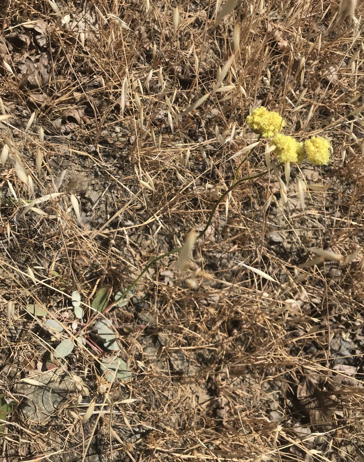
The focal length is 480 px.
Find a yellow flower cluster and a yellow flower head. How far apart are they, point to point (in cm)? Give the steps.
Yellow flower cluster: at (286, 142), depth ≈ 29.1 cm
Yellow flower head: at (265, 122), depth ≈ 31.2 cm
Offset across the image ≈ 1.9 cm
Depth offset = 31.2 − 29.1 = 2.1 cm
Distance = √(offset across the image² + depth offset²) = √(1.9² + 2.1²) = 2.8 cm
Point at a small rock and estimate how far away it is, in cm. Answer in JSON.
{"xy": [45, 395], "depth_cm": 37.0}
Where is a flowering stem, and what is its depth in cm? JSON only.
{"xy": [197, 238], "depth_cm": 28.8}
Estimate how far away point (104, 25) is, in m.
0.455
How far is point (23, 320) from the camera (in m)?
0.378
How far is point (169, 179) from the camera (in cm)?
43.9
